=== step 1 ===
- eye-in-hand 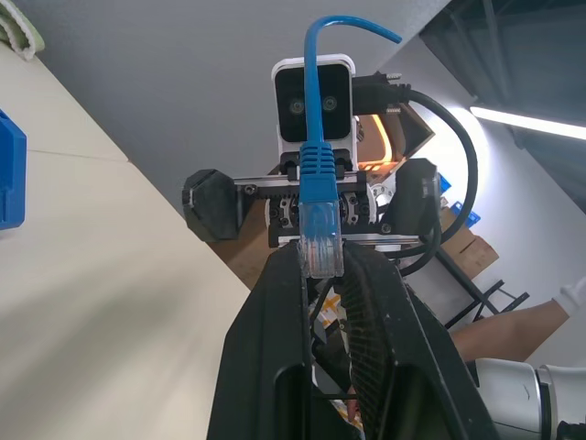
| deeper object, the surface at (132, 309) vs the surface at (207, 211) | the surface at (132, 309) |
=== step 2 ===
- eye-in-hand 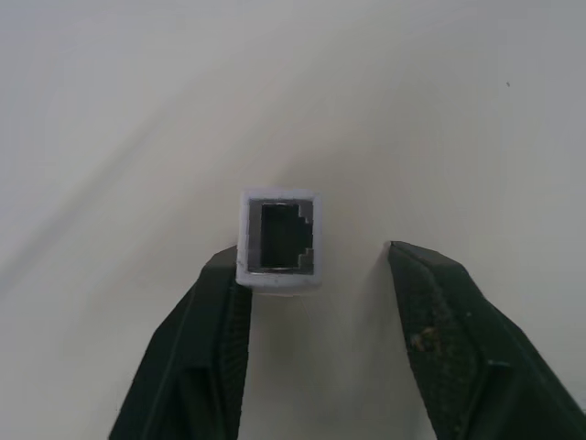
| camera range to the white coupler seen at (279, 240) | 8 centimetres |
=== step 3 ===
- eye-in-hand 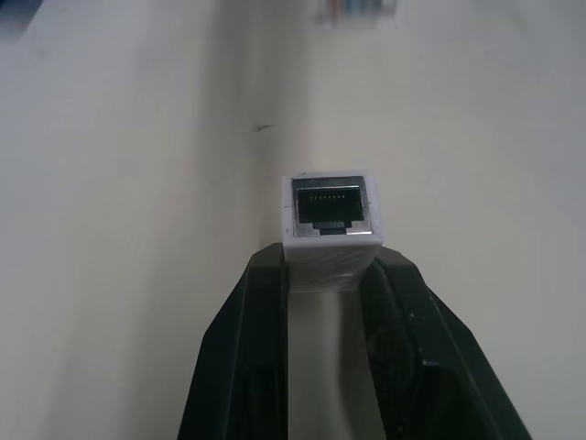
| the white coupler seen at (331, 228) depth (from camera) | 8 centimetres |
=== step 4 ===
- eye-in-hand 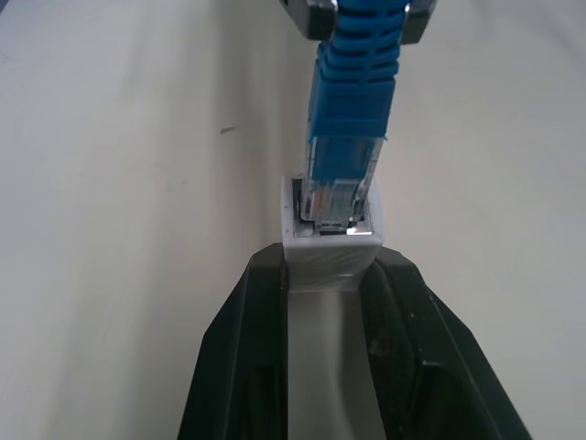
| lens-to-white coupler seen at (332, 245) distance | 8 centimetres |
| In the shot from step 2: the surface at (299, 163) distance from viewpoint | 11 centimetres |
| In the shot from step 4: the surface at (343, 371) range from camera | 9 centimetres |
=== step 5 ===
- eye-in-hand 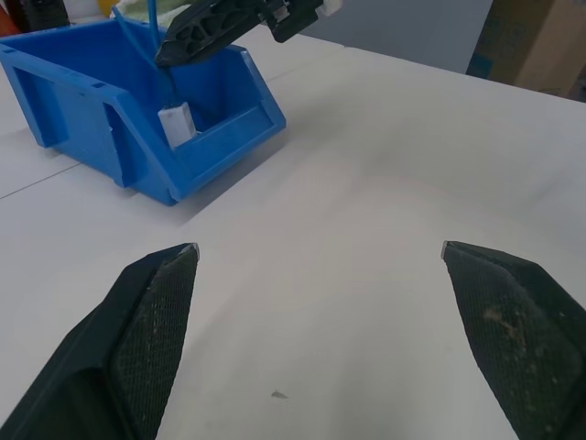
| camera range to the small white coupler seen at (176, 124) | 25 centimetres |
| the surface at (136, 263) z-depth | 8 centimetres |
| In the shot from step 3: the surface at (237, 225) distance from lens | 11 centimetres |
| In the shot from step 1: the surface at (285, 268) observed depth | 8 centimetres |
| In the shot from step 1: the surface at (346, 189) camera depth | 19 centimetres |
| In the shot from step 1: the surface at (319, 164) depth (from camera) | 11 centimetres |
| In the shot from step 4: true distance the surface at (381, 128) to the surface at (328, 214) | 2 centimetres |
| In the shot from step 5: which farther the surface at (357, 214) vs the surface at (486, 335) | the surface at (357, 214) |
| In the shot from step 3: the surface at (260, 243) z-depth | 11 centimetres |
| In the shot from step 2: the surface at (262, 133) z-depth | 11 centimetres |
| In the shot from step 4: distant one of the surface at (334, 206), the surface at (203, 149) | the surface at (203, 149) |
